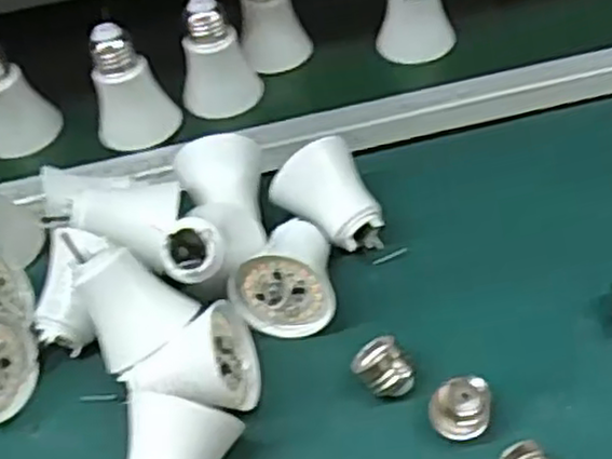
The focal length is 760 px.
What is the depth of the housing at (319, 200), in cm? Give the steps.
Edges: (318, 139), (378, 248)
Actual size ≈ 7.0 cm
Apparent size = √((378 − 318)² + (248 − 139)²) = 124 px
Depth = focal length × actual size / apparent size = 760 × 7.0 / 124 = 42.9 cm
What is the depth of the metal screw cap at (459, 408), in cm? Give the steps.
Edges: (459, 376), (459, 441)
Actual size ≈ 3.0 cm
Apparent size = 441 − 376 = 65 px
Depth = focal length × actual size / apparent size = 760 × 3.0 / 65 = 35.1 cm
